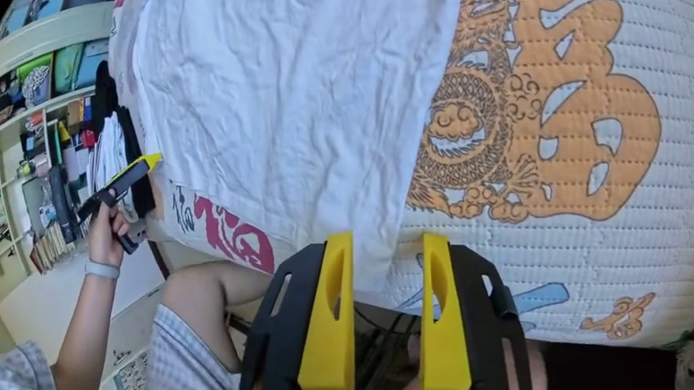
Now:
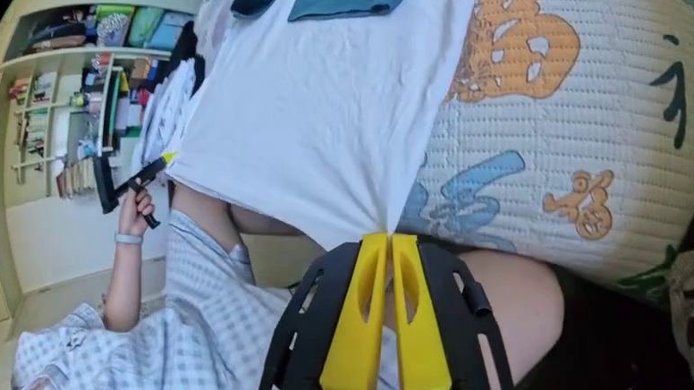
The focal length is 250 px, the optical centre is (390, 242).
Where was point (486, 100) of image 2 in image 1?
[531, 221]
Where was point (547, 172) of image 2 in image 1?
[591, 300]
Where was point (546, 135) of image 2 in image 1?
[598, 265]
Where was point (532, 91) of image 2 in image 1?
[592, 210]
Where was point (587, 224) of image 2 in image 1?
[618, 332]
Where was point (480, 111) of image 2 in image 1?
[522, 235]
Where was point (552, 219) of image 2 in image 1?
[586, 332]
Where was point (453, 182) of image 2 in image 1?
hidden
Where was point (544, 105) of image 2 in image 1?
[603, 230]
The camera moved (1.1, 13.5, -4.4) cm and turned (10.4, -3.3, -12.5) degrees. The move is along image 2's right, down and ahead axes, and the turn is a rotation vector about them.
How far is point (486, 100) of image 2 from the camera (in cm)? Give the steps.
In image 1: (531, 221)
Lens distortion: too large to triangulate
Depth by eye ≈ 16.4 cm
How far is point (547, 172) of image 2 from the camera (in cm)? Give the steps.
In image 1: (591, 300)
Lens distortion: too large to triangulate
Depth by eye ≈ 15.2 cm
